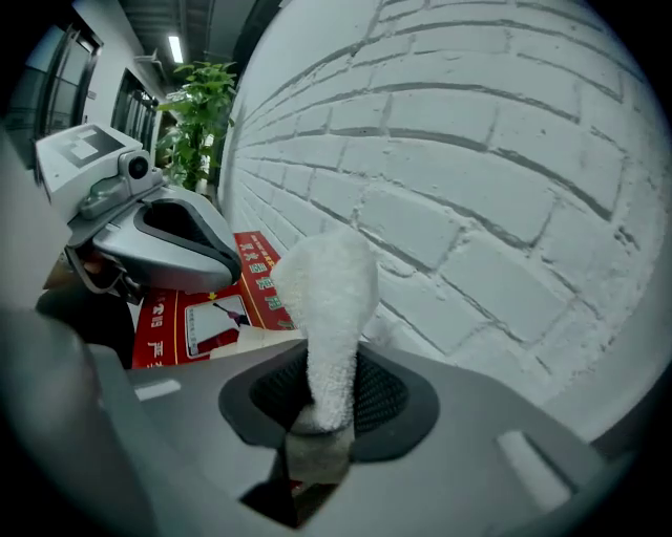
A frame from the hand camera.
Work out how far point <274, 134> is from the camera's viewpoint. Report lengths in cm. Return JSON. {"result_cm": 37.6}
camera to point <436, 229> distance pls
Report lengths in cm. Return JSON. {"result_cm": 13.1}
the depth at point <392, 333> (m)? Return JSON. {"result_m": 0.177}
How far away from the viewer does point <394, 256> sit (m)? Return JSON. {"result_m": 0.168}
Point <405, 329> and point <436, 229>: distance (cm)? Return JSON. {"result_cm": 11.3}
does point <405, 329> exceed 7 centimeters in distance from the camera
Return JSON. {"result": true}
